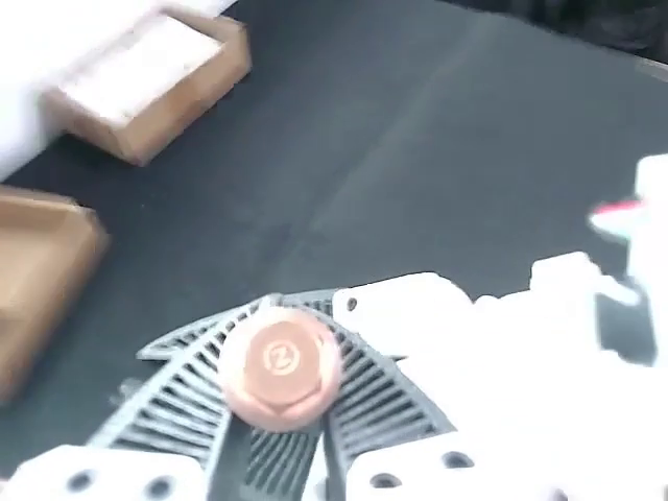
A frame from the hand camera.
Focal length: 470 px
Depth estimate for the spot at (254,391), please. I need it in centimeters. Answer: 8.8
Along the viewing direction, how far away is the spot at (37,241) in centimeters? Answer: 35.7
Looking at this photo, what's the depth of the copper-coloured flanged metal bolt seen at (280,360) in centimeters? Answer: 9.1
